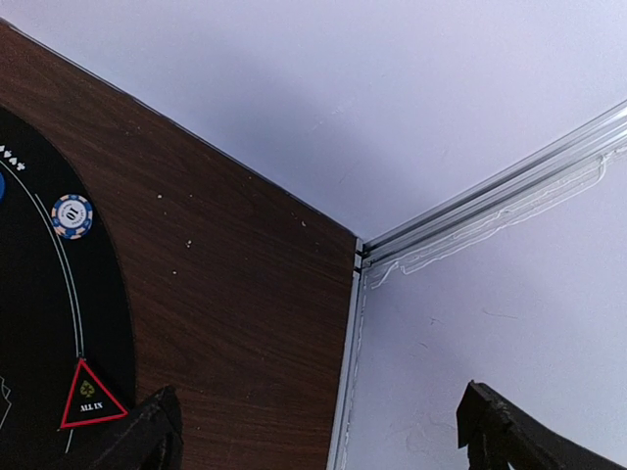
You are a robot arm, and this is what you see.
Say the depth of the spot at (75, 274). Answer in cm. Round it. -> 23 centimeters.
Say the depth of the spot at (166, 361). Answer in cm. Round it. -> 26 centimeters.
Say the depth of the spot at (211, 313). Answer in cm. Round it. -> 31 centimeters.
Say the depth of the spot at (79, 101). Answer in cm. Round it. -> 29 centimeters.
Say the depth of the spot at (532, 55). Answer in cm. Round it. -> 24 centimeters.
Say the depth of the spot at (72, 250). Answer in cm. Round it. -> 24 centimeters.
